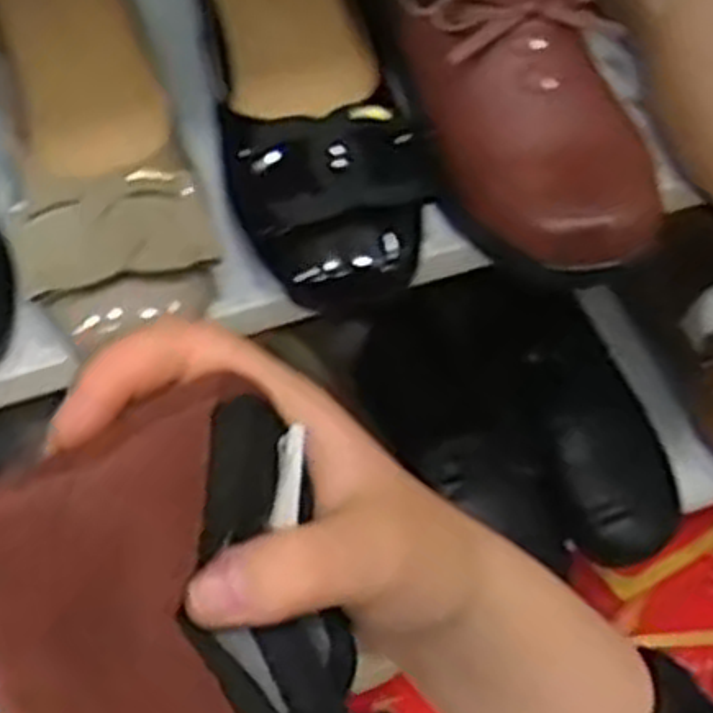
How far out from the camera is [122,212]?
0.399 meters

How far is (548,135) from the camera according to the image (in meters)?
0.421

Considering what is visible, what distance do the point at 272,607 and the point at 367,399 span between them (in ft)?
1.992

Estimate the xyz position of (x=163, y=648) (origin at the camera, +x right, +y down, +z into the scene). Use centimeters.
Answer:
(-3.9, 5.9, 22.8)

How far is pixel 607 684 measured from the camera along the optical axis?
0.340 m

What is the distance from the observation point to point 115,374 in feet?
0.853

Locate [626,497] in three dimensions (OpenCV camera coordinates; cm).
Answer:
(17.1, 9.0, 73.8)

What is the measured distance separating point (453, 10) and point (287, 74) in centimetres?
8.2

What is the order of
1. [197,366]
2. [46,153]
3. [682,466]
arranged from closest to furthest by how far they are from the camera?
[197,366] < [46,153] < [682,466]

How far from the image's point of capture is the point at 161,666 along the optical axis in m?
0.228

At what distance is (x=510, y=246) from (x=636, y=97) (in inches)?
4.88

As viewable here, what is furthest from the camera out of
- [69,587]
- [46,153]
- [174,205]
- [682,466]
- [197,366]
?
[682,466]

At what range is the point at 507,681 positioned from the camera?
1.107 ft

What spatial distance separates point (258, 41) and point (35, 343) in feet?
0.546

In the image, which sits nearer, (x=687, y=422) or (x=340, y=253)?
(x=340, y=253)

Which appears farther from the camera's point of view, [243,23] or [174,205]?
[243,23]

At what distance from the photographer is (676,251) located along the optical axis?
0.775 m

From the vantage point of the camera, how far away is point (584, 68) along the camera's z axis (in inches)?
17.70

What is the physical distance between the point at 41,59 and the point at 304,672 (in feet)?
1.063

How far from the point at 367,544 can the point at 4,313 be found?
216 millimetres

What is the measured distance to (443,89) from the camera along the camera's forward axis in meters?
0.428

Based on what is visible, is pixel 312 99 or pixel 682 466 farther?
pixel 682 466

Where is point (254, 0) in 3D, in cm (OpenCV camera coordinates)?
(-4.5, -15.5, 49.4)
